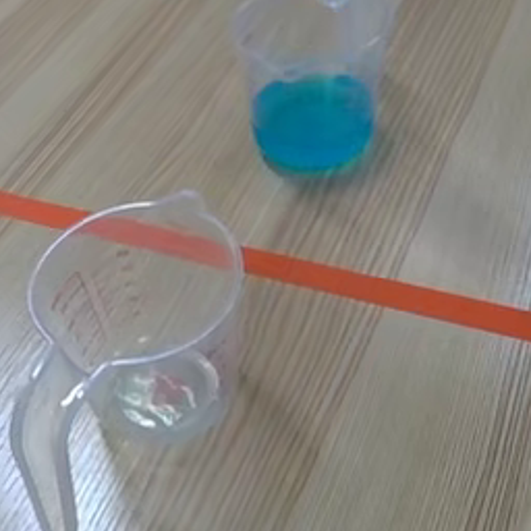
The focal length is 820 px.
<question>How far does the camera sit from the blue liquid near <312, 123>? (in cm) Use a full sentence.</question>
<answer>The range from the camera to the blue liquid near <312, 123> is 48.1 cm.</answer>
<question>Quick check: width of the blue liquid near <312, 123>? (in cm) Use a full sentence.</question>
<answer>The true width of the blue liquid near <312, 123> is 7.1 cm.</answer>
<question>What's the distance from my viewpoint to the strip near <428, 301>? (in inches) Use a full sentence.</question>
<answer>The distance from the camera to the strip near <428, 301> is 16.8 in.</answer>
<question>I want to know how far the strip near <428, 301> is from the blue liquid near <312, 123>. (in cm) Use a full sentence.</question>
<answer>The segment joining the strip near <428, 301> and the blue liquid near <312, 123> has a length of 13.0 cm.</answer>
